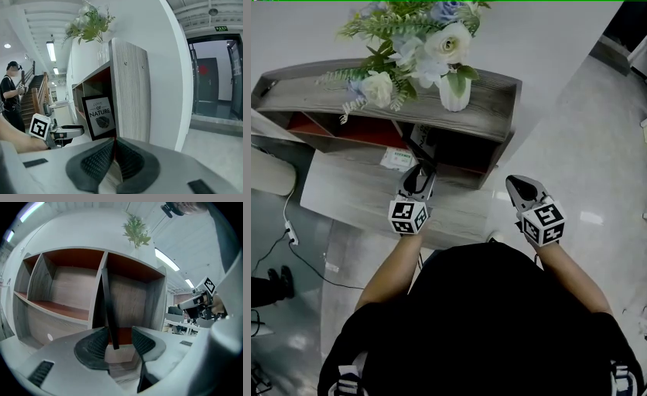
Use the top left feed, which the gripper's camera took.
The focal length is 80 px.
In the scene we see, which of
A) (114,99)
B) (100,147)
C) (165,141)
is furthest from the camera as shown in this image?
(165,141)

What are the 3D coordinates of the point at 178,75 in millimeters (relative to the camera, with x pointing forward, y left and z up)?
(165, -143, 55)

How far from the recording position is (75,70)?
1.21 meters

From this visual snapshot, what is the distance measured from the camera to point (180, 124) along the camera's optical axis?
0.565 ft

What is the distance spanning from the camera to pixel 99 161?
64 mm

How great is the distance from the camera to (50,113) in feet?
9.29

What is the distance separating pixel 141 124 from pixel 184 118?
0.13 meters

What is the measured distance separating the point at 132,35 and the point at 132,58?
0.15 metres

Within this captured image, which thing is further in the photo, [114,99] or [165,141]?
[165,141]

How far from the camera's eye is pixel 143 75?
19.9 centimetres

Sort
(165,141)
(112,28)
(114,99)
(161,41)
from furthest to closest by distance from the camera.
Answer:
(112,28)
(165,141)
(161,41)
(114,99)

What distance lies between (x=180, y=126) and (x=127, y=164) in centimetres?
18.5

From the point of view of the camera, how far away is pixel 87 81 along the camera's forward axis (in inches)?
13.02

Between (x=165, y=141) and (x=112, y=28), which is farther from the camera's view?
(x=112, y=28)

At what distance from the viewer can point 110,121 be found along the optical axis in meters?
0.38

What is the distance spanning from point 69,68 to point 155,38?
2.58 meters

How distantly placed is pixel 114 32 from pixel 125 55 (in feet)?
0.89

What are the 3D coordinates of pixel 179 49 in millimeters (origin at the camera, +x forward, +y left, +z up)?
(151, -149, 118)

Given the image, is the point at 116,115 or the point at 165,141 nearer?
the point at 116,115

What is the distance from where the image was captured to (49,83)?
306.3cm

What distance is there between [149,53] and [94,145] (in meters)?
0.26

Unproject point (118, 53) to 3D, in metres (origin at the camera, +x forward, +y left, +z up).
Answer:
(0.143, 0.006, 0.088)

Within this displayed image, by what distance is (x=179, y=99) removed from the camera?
17.0 cm
